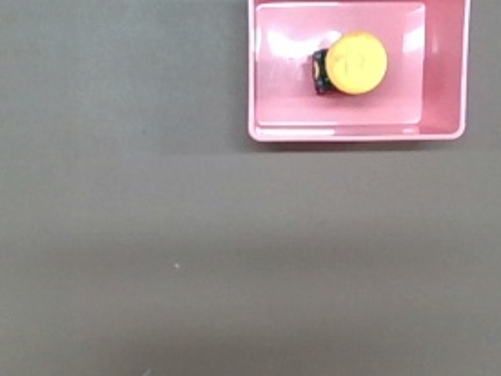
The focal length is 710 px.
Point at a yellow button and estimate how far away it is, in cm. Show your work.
Location: (356, 64)
Endpoints: (349, 31), (349, 95)
Size in pixels = 95 - 31 = 64 px
True size ≈ 4.0 cm
Distance = focal length × true size / size in pixels = 710 × 4.0 / 64 = 44.4 cm
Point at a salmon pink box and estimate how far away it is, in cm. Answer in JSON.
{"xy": [447, 49], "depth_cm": 48.2}
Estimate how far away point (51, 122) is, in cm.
53.1
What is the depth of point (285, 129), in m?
0.525
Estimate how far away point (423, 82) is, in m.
0.527
